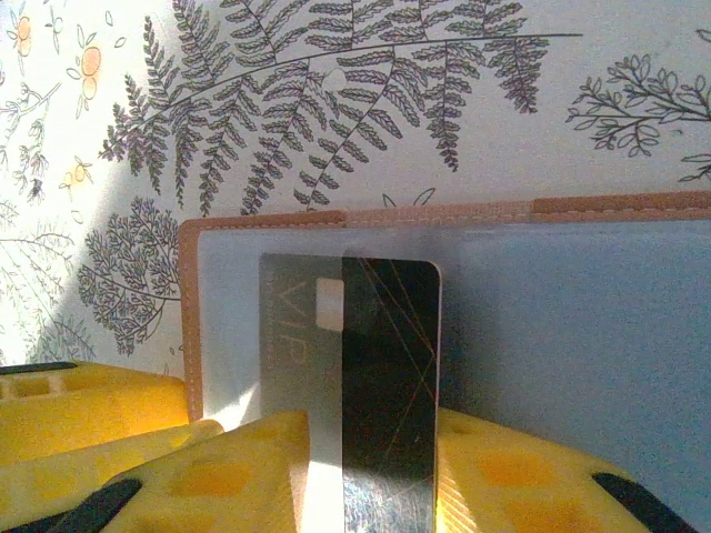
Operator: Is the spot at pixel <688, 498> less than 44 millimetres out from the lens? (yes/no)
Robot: No.
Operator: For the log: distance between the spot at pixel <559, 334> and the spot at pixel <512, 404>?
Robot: 18 millimetres.
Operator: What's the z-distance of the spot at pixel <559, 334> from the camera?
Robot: 86 millimetres.
